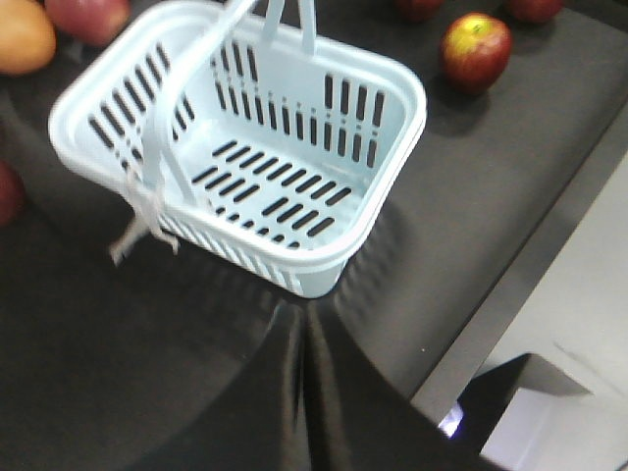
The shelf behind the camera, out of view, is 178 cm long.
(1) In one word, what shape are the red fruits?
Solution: Round
(2) Please report the distance between the lens and the basket at column 324, row 266.
Solution: 326 mm.
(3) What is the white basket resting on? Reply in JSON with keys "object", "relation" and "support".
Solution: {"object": "white basket", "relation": "on", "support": "dark surface"}
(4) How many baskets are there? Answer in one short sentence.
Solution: There is one basket.
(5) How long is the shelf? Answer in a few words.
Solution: 178 cm long
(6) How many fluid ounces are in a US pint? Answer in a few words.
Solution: 16 fluid ounces
